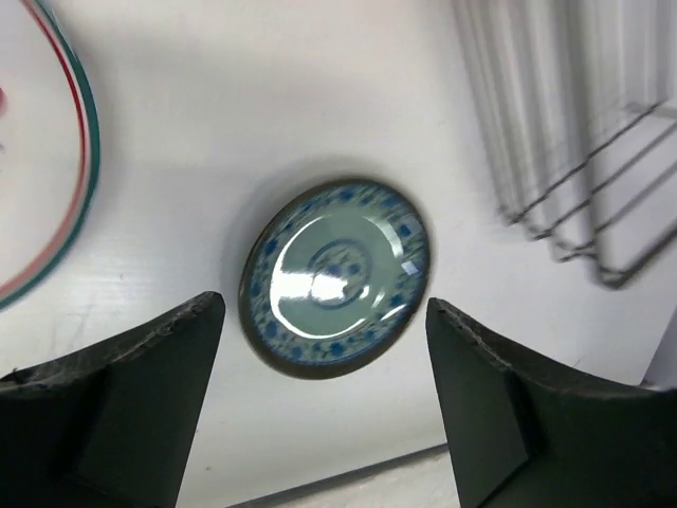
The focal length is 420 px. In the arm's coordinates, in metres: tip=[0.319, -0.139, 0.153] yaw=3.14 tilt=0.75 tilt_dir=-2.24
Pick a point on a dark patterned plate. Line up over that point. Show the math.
Dark patterned plate: at (334, 279)
Going straight down, the gripper lands at: (229, 231)
Error right in the picture: about 0.072 m
Error up in the picture: about -0.045 m
Picture right, in the arm's axes = (cos(yaw), sin(yaw)) = (cos(3.14), sin(3.14)) = (-1.000, 0.002)
Picture up, in the arm's axes = (-sin(yaw), cos(yaw)) = (-0.002, -1.000)
Move = error right * picture right + error up * picture up = 0.072 * (-1.000, 0.002) + (-0.045) * (-0.002, -1.000) = (-0.072, 0.045) m
Goal = tip + move = (0.319, -0.139) + (-0.072, 0.045) = (0.247, -0.094) m
Length of the move = sqrt((-0.072)^2 + 0.045^2) = 0.085 m
Lined up to begin with (within 0.02 m)? 0.085 >= 0.02, so no
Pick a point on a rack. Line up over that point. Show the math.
Rack: at (572, 84)
Going straight down, the gripper lands at: (229, 231)
Error right in the picture: about 0.290 m
Error up in the picture: about 0.093 m
Picture right, in the arm's axes = (cos(yaw), sin(yaw)) = (cos(3.14), sin(3.14)) = (-1.000, 0.002)
Picture up, in the arm's axes = (-sin(yaw), cos(yaw)) = (-0.002, -1.000)
Move = error right * picture right + error up * picture up = 0.290 * (-1.000, 0.002) + 0.093 * (-0.002, -1.000) = (-0.290, -0.092) m
Goal = tip + move = (0.319, -0.139) + (-0.290, -0.092) = (0.029, -0.231) m
Length of the move = sqrt((-0.290)^2 + (-0.092)^2) = 0.304 m
Lined up to begin with (within 0.02 m)? 0.304 >= 0.02, so no
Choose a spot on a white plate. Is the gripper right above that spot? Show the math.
White plate: at (48, 113)
Going straight down, the gripper lands at: (229, 231)
Error right in the picture: about -0.079 m
Error up in the picture: about 0.066 m
Picture right, in the arm's axes = (cos(yaw), sin(yaw)) = (cos(3.14), sin(3.14)) = (-1.000, 0.002)
Picture up, in the arm's axes = (-sin(yaw), cos(yaw)) = (-0.002, -1.000)
Move = error right * picture right + error up * picture up = -0.079 * (-1.000, 0.002) + 0.066 * (-0.002, -1.000) = (0.079, -0.066) m
Goal = tip + move = (0.319, -0.139) + (0.079, -0.066) = (0.398, -0.205) m
Length of the move = sqrt(0.079^2 + (-0.066)^2) = 0.103 m
Lined up (within 0.02 m)? 0.103 >= 0.02, so no
